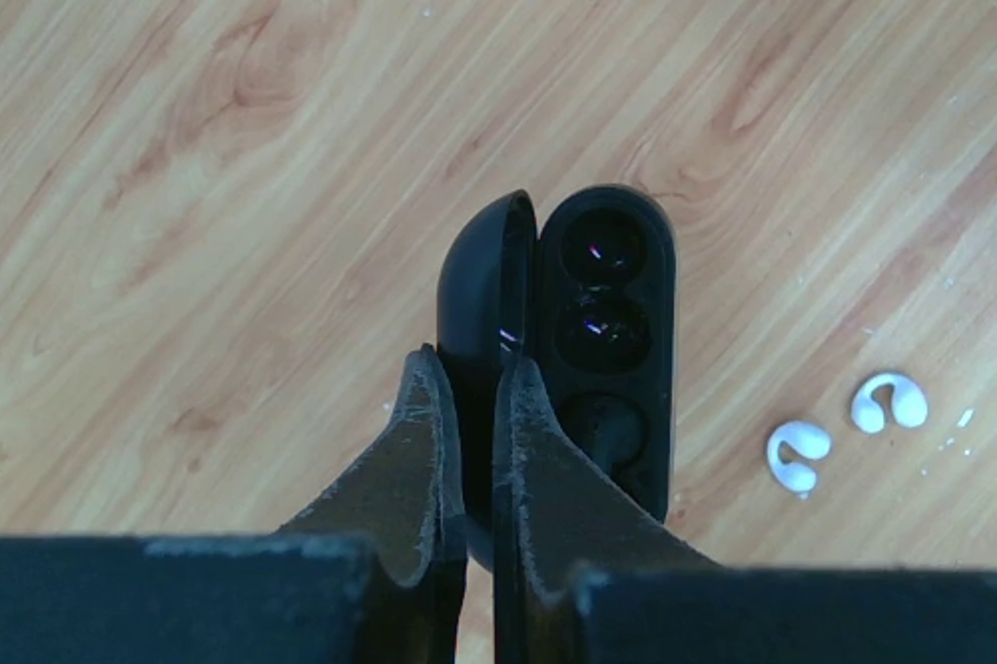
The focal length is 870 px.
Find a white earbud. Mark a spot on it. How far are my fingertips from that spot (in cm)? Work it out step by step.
Where the fingertips would meet: pixel (482, 373), depth ~ 14.9 cm
White earbud: pixel (906, 393), depth ~ 33.9 cm
Ahead = object depth - fingertip depth = 33.9 - 14.9 = 19.0 cm
Right of the fingertips ~ 16.6 cm
Down from the fingertips ~ 3.1 cm
Total distance = sqrt(ahead**2 + right**2 + down**2) = sqrt(19.0**2 + 16.6**2 + 3.1**2) = 25.4 cm
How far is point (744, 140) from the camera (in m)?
0.367
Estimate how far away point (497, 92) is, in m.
0.392
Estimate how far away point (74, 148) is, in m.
0.440
